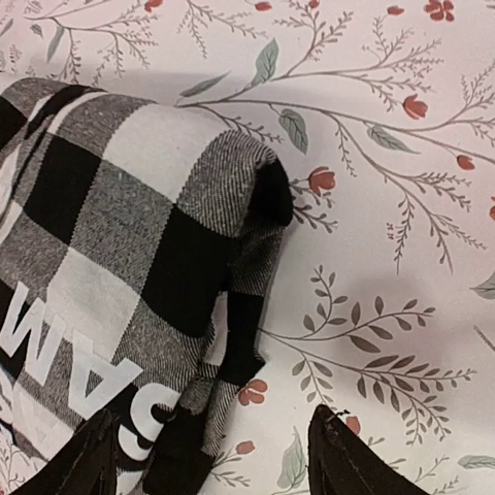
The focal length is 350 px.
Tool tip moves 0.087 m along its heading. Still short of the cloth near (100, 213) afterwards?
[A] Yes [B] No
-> B
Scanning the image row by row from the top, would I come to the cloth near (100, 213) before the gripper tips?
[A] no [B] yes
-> B
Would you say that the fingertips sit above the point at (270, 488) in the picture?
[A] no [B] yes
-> B
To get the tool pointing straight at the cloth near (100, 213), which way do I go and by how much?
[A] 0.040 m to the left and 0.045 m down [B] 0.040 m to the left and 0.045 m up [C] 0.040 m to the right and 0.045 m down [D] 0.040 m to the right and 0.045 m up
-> B
